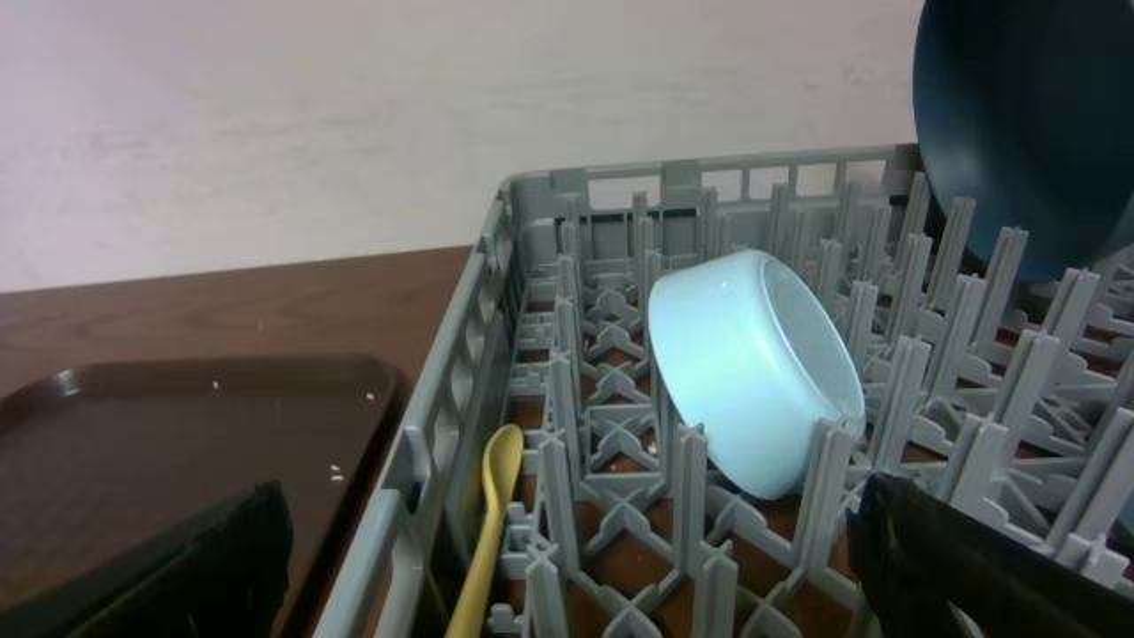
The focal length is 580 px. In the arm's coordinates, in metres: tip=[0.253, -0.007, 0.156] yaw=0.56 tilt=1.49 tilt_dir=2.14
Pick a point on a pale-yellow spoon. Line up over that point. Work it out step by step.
Pale-yellow spoon: pixel (488, 530)
Spot straight below the gripper: below the image
Error right in the image: about -0.049 m
Error up in the image: about 0.113 m
Image right, in the arm's axes = (cos(yaw), sin(yaw)) = (cos(0.56), sin(0.56)) = (0.847, 0.531)
Image up, in the arm's axes = (-sin(yaw), cos(yaw)) = (-0.531, 0.847)
Move = error right * image right + error up * image up = -0.049 * (0.847, 0.531) + 0.113 * (-0.531, 0.847) = (-0.102, 0.070) m
New position = tip + move = (0.253, -0.007) + (-0.102, 0.070) = (0.151, 0.063) m
Distance to move = sqrt((-0.102)^2 + 0.070^2) = 0.124 m
Lined up to begin with (within 0.02 m)? 0.124 >= 0.02, so no
